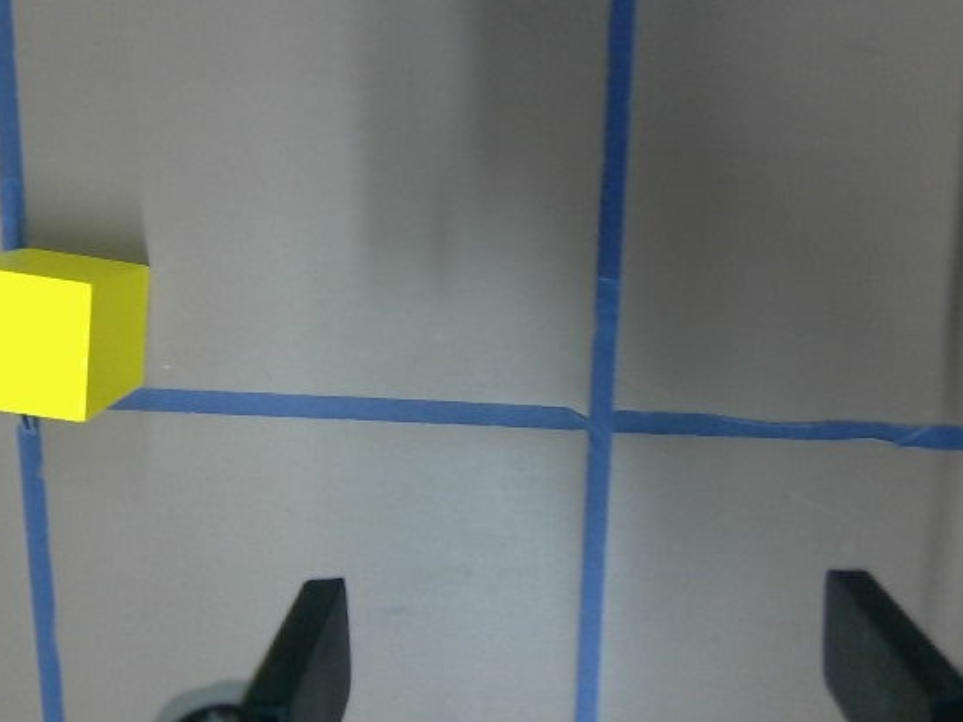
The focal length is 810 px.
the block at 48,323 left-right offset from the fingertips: left: 17.9 centimeters
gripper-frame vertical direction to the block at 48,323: up
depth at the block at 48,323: 28.6 centimeters
